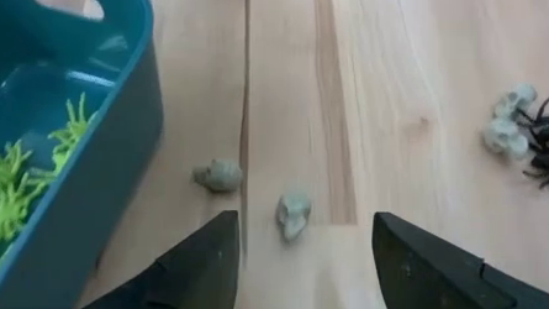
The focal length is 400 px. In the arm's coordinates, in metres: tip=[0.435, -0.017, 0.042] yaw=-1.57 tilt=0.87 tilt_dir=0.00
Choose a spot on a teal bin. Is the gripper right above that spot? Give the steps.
Teal bin: at (0, 56)
Spot straight below the gripper: (298, 270)
Offset right in the image ≈ -0.128 m
Offset up in the image ≈ 0.088 m
Image right, in the arm's axes = (cos(yaw), sin(yaw)) = (cos(-1.57), sin(-1.57)) = (0.001, -1.000)
Image up, in the arm's axes = (-sin(yaw), cos(yaw)) = (1.000, 0.001)
Move = offset right · image right + offset up · image up = -0.128 · (0.001, -1.000) + 0.088 · (1.000, 0.001) = (0.088, 0.128) m
Goal = tip + move = (0.435, -0.017) + (0.088, 0.128) = (0.523, 0.111) m
Distance to move = √(0.088² + 0.128²) = 0.155 m
Lined up (within 0.02 m)? 0.155 ≥ 0.02, so no
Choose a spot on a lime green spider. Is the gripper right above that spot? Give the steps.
Lime green spider: at (3, 219)
Spot straight below the gripper: (298, 270)
Offset right in the image ≈ -0.109 m
Offset up in the image ≈ 0.016 m
Image right, in the arm's axes = (cos(yaw), sin(yaw)) = (cos(-1.57), sin(-1.57)) = (0.001, -1.000)
Image up, in the arm's axes = (-sin(yaw), cos(yaw)) = (1.000, 0.001)
Move = offset right · image right + offset up · image up = -0.109 · (0.001, -1.000) + 0.016 · (1.000, 0.001) = (0.016, 0.109) m
Goal = tip + move = (0.435, -0.017) + (0.016, 0.109) = (0.451, 0.092) m
Distance to move = √(0.016² + 0.109²) = 0.110 m
Lined up (within 0.02 m)? 0.110 ≥ 0.02, so no
